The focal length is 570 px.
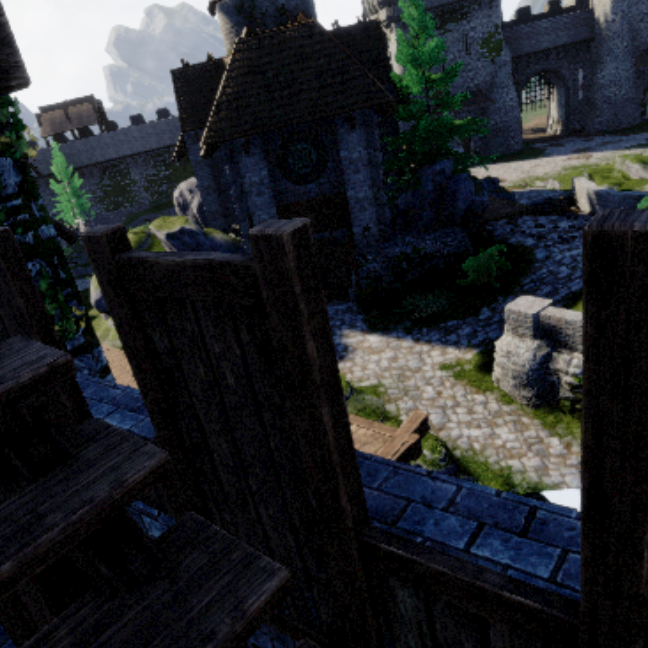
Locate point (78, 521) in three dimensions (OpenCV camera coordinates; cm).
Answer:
(-50, 40, 111)

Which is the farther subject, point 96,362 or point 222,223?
point 222,223

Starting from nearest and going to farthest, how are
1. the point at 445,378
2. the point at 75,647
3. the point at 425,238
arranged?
the point at 75,647 < the point at 445,378 < the point at 425,238

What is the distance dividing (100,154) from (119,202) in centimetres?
526

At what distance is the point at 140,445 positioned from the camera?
1306mm

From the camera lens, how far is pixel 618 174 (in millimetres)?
34294

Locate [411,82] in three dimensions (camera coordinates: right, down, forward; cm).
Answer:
(346, -978, 2375)

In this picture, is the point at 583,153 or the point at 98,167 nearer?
the point at 583,153

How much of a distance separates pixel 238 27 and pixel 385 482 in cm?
3324

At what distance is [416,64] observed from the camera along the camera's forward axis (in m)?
23.9

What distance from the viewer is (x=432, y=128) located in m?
24.1

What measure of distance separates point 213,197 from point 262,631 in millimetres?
32582

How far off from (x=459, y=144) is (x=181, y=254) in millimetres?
70113

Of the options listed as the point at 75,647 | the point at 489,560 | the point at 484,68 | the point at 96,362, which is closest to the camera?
the point at 75,647

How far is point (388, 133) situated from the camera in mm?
33307

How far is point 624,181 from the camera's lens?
33.4 meters

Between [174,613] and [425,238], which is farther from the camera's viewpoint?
[425,238]

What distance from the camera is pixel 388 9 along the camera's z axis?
53749 mm

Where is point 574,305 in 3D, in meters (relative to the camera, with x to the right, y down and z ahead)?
(7.89, -0.56, 18.70)

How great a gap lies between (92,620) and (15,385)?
57 cm

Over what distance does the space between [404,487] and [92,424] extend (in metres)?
2.03

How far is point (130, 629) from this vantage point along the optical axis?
105 cm

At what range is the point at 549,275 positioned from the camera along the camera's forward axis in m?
20.5
